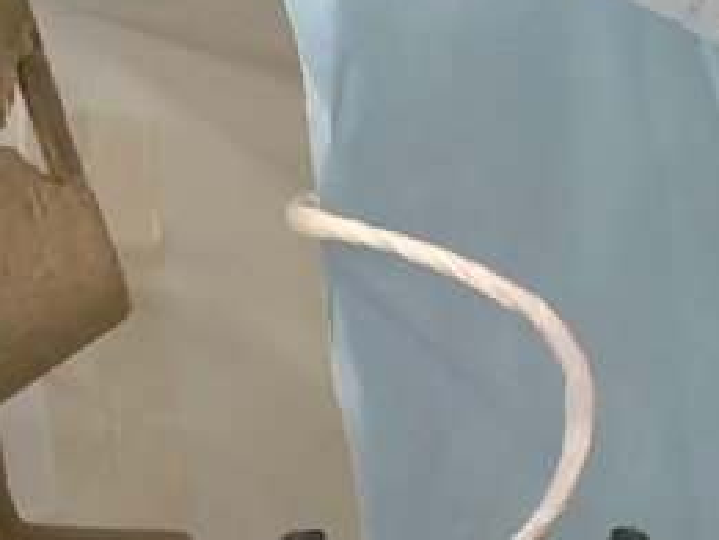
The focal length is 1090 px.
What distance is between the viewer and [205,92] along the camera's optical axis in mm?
303

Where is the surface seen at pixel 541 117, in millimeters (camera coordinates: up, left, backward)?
(38, -46, -277)

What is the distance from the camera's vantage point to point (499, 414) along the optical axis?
0.240m

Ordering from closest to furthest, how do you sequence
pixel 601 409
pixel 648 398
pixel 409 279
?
pixel 409 279, pixel 601 409, pixel 648 398

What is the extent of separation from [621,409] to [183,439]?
125 millimetres

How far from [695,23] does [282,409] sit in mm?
249

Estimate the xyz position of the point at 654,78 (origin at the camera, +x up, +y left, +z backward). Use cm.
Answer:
(5.9, -9.1, -33.7)

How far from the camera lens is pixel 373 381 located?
8.25 inches

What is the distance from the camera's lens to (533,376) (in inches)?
9.96

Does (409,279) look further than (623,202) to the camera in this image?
No

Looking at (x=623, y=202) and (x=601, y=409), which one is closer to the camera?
(x=601, y=409)

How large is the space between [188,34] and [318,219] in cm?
9.6

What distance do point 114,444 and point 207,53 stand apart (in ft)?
0.358

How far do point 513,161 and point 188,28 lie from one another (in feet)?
0.280

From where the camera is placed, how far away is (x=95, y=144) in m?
0.320

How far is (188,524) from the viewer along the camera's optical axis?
31.3 centimetres

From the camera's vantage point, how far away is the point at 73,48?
0.980ft

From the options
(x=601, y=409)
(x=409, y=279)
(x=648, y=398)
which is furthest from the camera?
(x=648, y=398)

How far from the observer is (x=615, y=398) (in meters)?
0.292

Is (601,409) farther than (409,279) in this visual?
Yes

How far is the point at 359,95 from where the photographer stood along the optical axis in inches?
8.71

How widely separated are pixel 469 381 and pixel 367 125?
0.190 feet

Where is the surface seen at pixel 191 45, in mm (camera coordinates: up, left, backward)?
(55, 41, -286)
